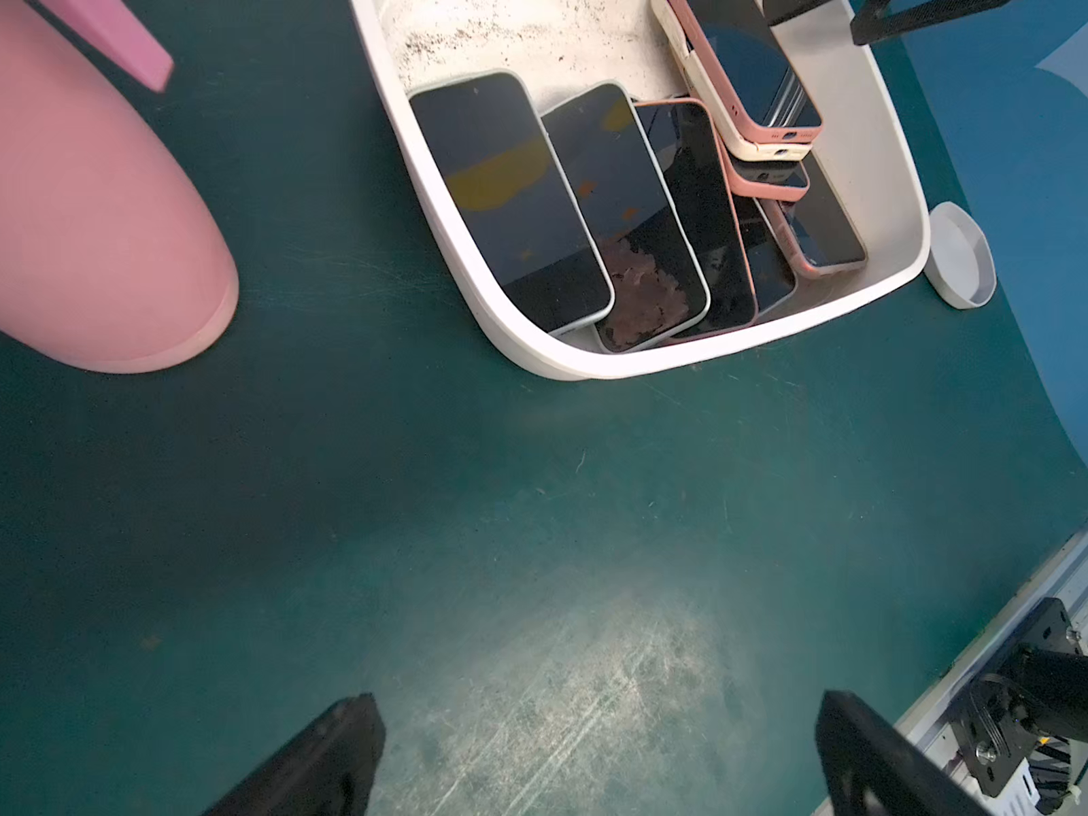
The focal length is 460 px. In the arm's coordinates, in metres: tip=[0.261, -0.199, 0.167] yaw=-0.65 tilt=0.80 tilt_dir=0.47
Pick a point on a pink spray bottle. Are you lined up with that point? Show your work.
Pink spray bottle: pixel (94, 262)
Spot straight below the gripper: (479, 609)
Offset right in the picture: about -0.131 m
Offset up in the picture: about 0.108 m
Picture right, in the arm's axes = (cos(yaw), sin(yaw)) = (cos(-0.65), sin(-0.65)) = (0.796, -0.605)
Picture up, in the arm's axes = (-sin(yaw), cos(yaw)) = (0.605, 0.796)
Move = offset right * picture right + offset up * picture up = -0.131 * (0.796, -0.605) + 0.108 * (0.605, 0.796) = (-0.039, 0.165) m
Goal = tip + move = (0.261, -0.199) + (-0.039, 0.165) = (0.222, -0.034) m
Length of the move = sqrt((-0.039)^2 + 0.165^2) = 0.170 m
Lined up (within 0.02 m)? 0.170 >= 0.02, so no
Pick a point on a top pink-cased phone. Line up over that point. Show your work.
Top pink-cased phone: pixel (756, 134)
Spot straight below the gripper: (479, 609)
Offset right in the picture: about 0.153 m
Offset up in the picture: about 0.272 m
Picture right, in the arm's axes = (cos(yaw), sin(yaw)) = (cos(-0.65), sin(-0.65)) = (0.796, -0.605)
Picture up, in the arm's axes = (-sin(yaw), cos(yaw)) = (0.605, 0.796)
Move = offset right * picture right + offset up * picture up = 0.153 * (0.796, -0.605) + 0.272 * (0.605, 0.796) = (0.286, 0.124) m
Goal = tip + move = (0.261, -0.199) + (0.286, 0.124) = (0.547, -0.075) m
Length of the move = sqrt(0.286^2 + 0.124^2) = 0.312 m
Lined up before moving (within 0.02 m)? 0.312 >= 0.02, so no
